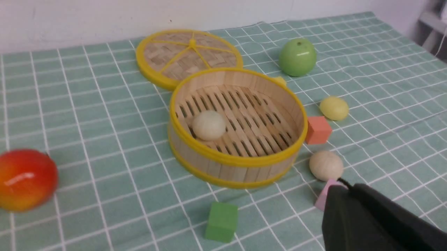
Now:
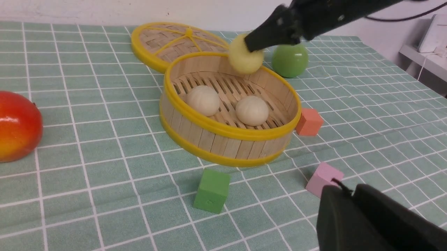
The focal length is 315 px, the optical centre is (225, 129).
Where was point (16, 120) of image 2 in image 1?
[33, 177]
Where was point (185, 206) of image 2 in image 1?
[196, 238]
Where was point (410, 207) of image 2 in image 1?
[420, 215]
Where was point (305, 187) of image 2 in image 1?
[314, 203]
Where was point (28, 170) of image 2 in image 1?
[49, 215]
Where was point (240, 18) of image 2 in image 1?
[244, 13]
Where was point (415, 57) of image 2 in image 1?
[436, 25]
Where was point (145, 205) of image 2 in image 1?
[158, 241]
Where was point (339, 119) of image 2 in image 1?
[350, 119]
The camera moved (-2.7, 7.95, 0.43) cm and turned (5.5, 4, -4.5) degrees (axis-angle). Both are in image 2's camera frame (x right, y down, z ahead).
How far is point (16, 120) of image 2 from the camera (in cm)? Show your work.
In image 1: (33, 177)
Lens distortion: small
With the camera's turn undone = (33, 177) rotated by (-5.5, -4, 4.5) degrees = (-7, 194)
Parallax in y = 194 - 120 = 74 px
Pixels from centre = 194 - 129 = 65 px
Depth = (focal length × move down - pixels from centre × move ahead) / parallax = (315 × 7.95 - 65 × 0.43) / 74 = (2504.25 - 27.95) / 74 = 2476.3 / 74 = 33.5 cm
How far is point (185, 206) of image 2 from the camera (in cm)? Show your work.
In image 1: (196, 238)
Lens distortion: small
With the camera's turn undone = (196, 238) rotated by (-5.5, -4, 4.5) degrees = (162, 271)
Parallax in y = 271 - 206 = 65 px
Pixels from centre = 271 - 129 = 142 px
Depth = (focal length × move down - pixels from centre × move ahead) / parallax = (315 × 7.95 - 142 × 0.43) / 65 = (2504.25 - 61.06) / 65 = 2443.19 / 65 = 37.6 cm
